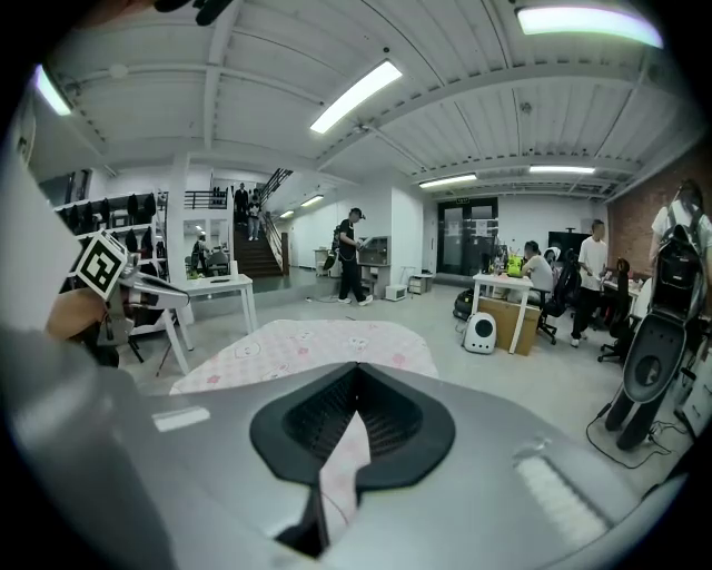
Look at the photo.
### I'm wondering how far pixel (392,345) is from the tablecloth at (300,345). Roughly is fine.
Around 0.3 m.

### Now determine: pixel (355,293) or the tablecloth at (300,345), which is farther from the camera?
Pixel (355,293).

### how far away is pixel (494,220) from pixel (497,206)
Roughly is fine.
Around 0.4 m.

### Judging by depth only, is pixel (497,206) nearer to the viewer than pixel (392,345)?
Nope.

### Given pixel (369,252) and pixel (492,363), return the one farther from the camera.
Pixel (369,252).

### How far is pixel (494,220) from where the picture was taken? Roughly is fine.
Around 3.8 m.

